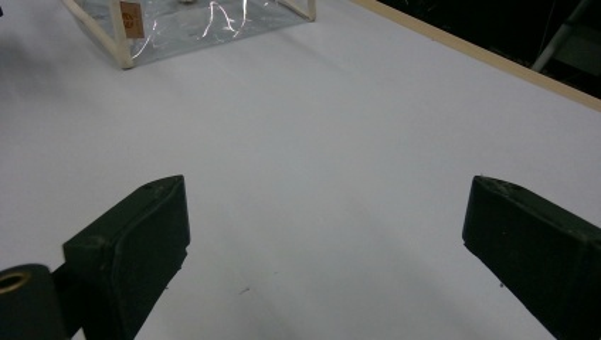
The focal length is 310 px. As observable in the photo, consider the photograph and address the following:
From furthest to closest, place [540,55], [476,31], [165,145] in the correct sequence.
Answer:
1. [476,31]
2. [540,55]
3. [165,145]

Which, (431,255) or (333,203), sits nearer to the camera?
(431,255)

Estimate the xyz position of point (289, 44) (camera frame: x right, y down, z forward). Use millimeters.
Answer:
(-12, -147, 362)

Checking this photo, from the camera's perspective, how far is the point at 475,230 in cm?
8.6

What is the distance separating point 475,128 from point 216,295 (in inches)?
10.18

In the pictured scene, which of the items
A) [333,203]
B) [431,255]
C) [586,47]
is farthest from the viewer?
[586,47]

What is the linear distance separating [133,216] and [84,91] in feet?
0.881

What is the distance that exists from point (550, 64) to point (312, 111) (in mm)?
1539

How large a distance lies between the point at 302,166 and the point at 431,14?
1941 millimetres

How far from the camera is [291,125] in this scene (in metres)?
0.260

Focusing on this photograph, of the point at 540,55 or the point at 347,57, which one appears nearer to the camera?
the point at 347,57

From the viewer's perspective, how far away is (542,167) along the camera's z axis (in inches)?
9.89

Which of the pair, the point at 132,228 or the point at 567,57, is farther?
the point at 567,57

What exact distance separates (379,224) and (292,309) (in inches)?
3.07

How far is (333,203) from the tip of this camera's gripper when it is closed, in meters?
0.098

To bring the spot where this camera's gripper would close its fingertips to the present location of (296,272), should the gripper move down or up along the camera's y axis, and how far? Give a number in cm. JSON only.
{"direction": "down", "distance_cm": 5.1}

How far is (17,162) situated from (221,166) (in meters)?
0.137

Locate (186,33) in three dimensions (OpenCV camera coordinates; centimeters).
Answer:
(-13.2, -15.9, 35.7)

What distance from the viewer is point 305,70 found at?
325 mm

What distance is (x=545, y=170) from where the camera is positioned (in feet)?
0.817

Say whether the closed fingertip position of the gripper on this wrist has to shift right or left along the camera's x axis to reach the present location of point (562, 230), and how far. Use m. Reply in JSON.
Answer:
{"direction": "right", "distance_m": 0.045}

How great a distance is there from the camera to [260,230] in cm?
19.0

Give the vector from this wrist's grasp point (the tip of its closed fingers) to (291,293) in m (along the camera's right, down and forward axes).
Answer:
(-0.014, 0.060, 0.053)

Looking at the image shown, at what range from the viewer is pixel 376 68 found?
0.339 meters

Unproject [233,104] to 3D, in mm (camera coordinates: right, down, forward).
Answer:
(-59, -58, 274)

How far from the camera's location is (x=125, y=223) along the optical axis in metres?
0.063

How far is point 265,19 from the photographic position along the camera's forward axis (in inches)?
15.91
